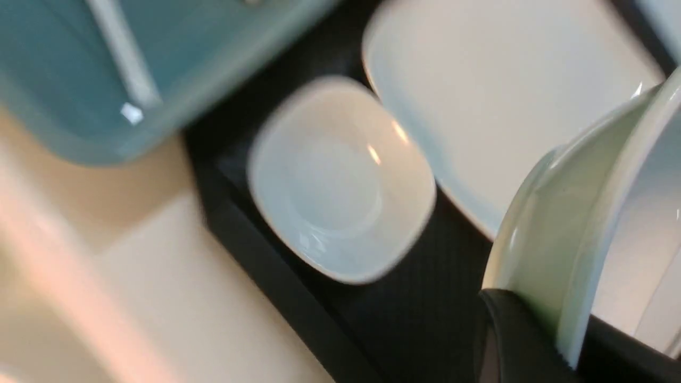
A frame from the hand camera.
the spot at (242, 105) z distance from camera:
34.6 cm
camera depth of the dish located at (559, 223):
10.4 cm
the spot at (63, 254) distance to camera:
30.5 cm
the spot at (256, 283) camera distance:
32.3 cm
sensor-to-spot at (109, 265) distance:
31.3 cm
depth to the spot at (289, 336):
34.5 cm
estimated depth of the spot at (57, 22):
31.9 cm
the spot at (450, 147) range from camera:
39.3 cm
